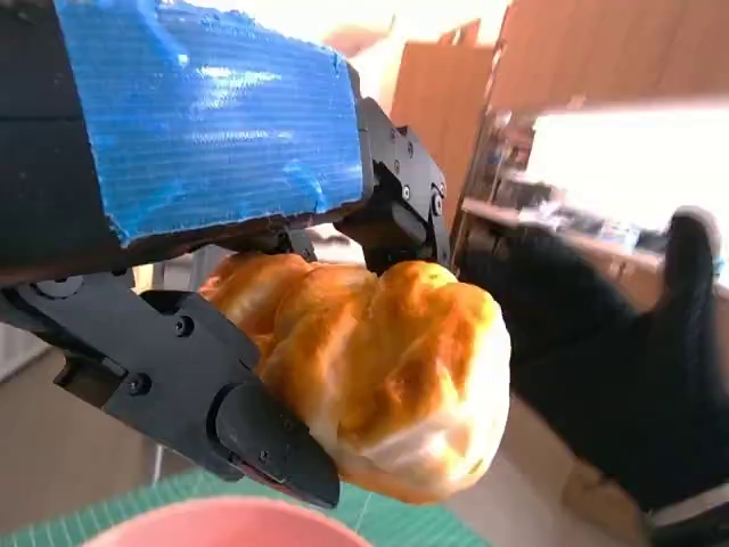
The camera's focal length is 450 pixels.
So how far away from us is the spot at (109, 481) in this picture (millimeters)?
~1233mm.

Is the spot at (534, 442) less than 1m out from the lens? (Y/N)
N.

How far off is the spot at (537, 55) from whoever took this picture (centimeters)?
~248.9cm.

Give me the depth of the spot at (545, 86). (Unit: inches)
~96.0in.

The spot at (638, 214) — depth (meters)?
~2.176m.

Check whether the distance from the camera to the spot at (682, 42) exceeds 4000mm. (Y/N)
N.

